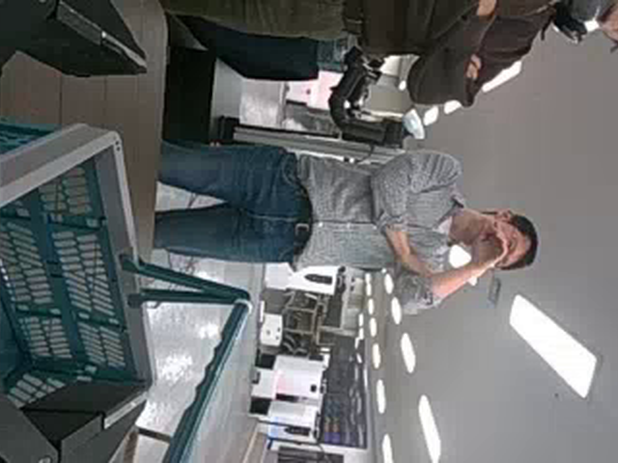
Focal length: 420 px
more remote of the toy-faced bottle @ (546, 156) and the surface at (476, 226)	no toy-faced bottle in view
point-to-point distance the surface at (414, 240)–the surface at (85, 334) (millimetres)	1055
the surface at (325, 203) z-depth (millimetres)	1275
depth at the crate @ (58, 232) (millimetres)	401
